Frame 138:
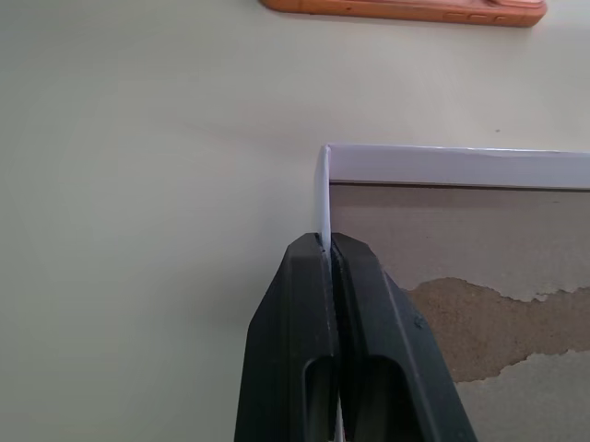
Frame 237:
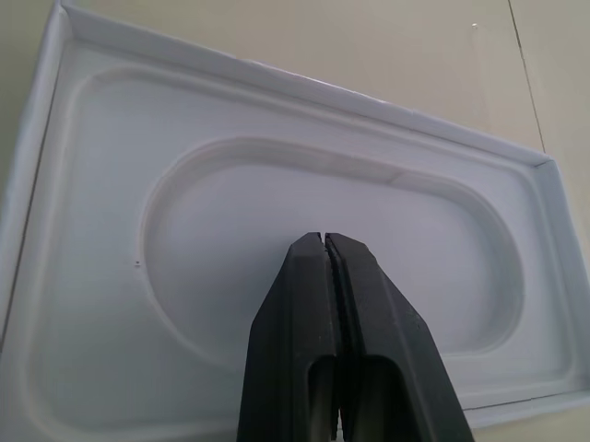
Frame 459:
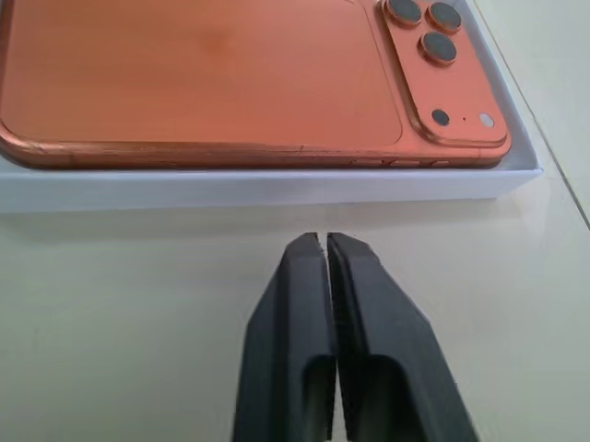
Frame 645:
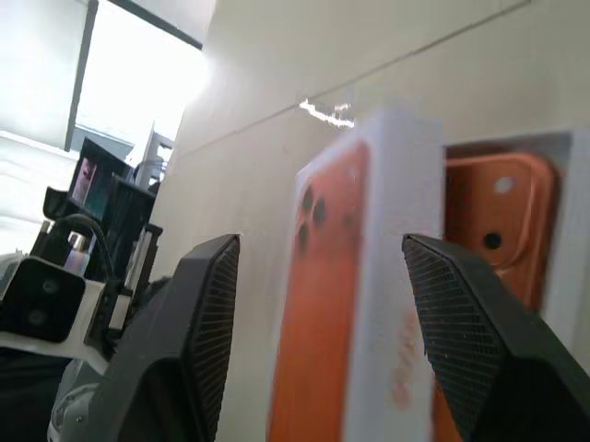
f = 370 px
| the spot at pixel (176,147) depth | 0.75m |
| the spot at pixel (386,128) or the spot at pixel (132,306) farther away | The spot at pixel (132,306) |
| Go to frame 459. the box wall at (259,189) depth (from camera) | 0.11m |
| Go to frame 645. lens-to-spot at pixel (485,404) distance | 0.06m |
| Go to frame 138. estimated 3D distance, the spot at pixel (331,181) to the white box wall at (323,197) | 0.02m |
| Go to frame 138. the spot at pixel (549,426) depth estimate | 0.09m |
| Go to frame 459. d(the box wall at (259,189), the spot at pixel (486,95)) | 0.11m |
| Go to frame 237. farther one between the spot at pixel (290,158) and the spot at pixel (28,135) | The spot at pixel (290,158) |
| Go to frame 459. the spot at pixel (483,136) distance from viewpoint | 0.14m |
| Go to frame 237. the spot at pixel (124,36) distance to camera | 0.09m |
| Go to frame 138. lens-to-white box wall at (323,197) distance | 0.10m |
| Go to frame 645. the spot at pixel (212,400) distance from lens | 0.07m |
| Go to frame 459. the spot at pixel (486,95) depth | 0.15m |
